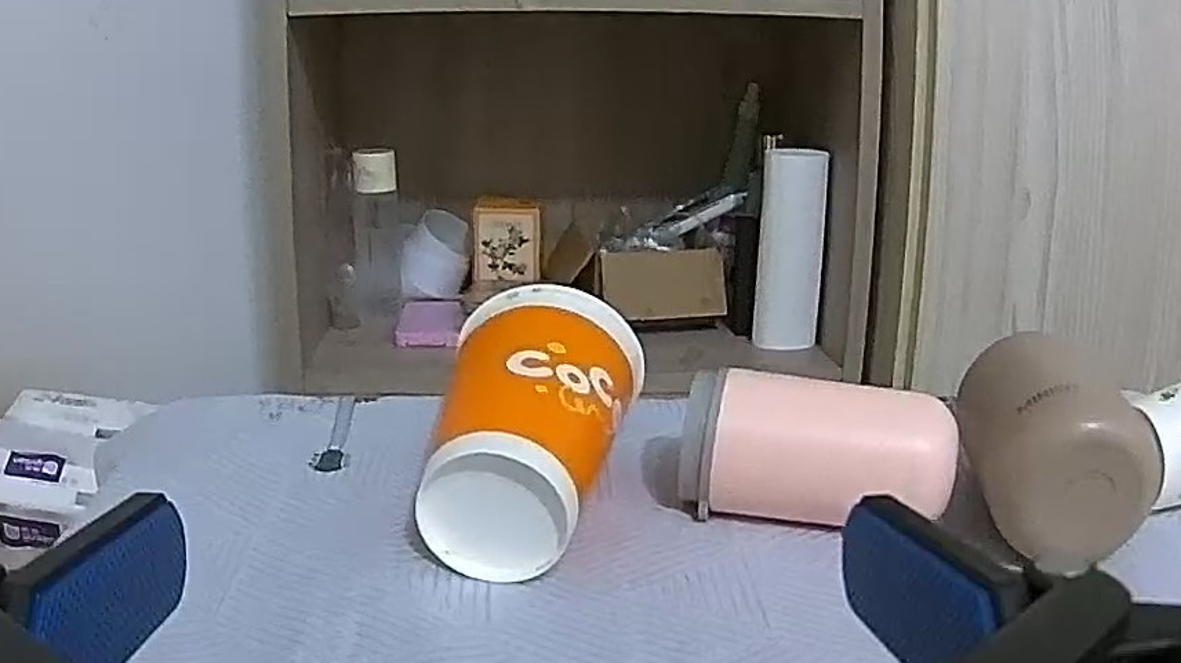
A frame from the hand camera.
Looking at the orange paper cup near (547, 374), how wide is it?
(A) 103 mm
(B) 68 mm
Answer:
B
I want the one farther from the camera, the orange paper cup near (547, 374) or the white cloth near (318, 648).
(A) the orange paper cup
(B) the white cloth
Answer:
A
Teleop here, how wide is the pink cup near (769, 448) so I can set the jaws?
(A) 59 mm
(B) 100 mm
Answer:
A
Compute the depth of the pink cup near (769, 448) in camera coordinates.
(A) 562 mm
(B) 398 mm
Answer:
B
